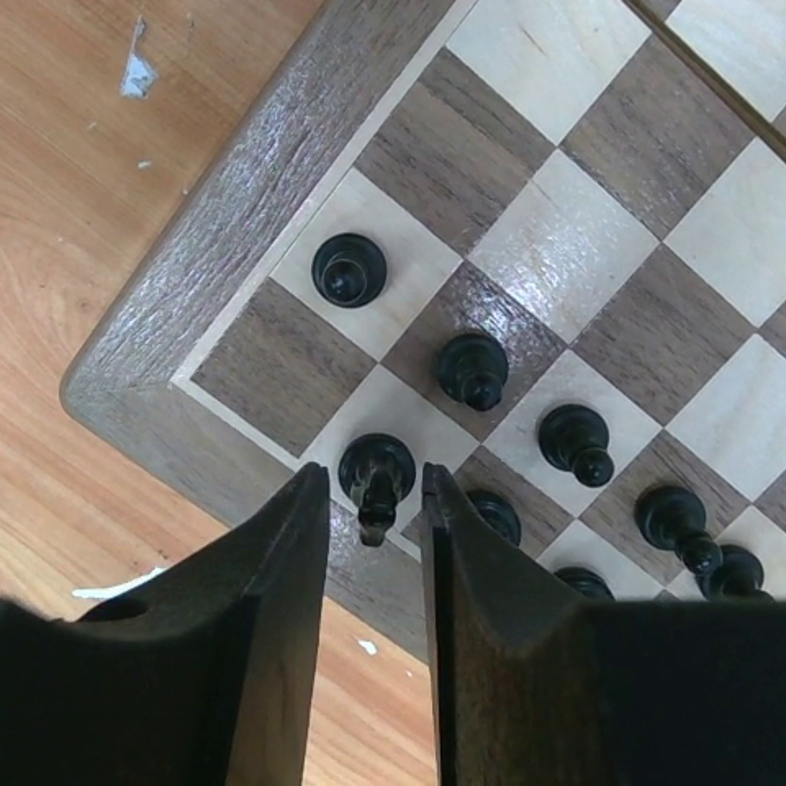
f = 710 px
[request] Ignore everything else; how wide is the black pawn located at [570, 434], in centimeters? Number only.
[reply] 1.8
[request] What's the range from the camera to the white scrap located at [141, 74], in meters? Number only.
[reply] 0.166
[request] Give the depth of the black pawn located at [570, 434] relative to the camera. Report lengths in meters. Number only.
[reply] 0.157
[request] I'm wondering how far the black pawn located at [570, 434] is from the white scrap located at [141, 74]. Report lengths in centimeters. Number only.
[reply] 13.1
